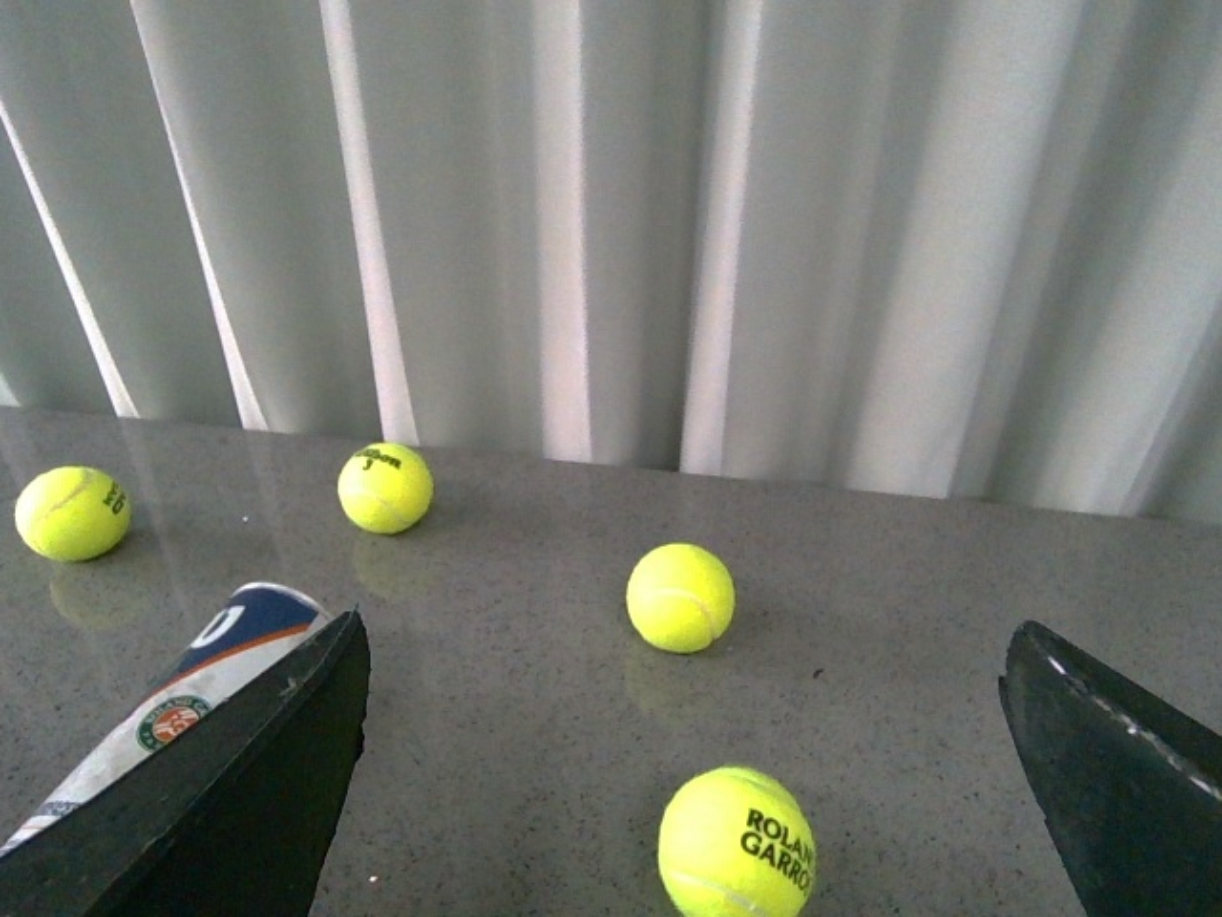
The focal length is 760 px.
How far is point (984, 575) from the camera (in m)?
0.569
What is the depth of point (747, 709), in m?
0.450
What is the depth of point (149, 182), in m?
0.636
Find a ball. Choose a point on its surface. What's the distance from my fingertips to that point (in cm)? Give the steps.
Where the fingertips would meet: pixel (671, 638), depth ≈ 10.0 cm
Ball: pixel (736, 841), depth ≈ 30.2 cm
Ahead = object depth - fingertip depth = 30.2 - 10.0 = 20.2 cm
Right of the fingertips ≈ 4.2 cm
Down from the fingertips ≈ 12.7 cm
Straight-line distance = sqrt(ahead^2 + right^2 + down^2) = sqrt(20.2^2 + 4.2^2 + 12.7^2) = 24.2 cm
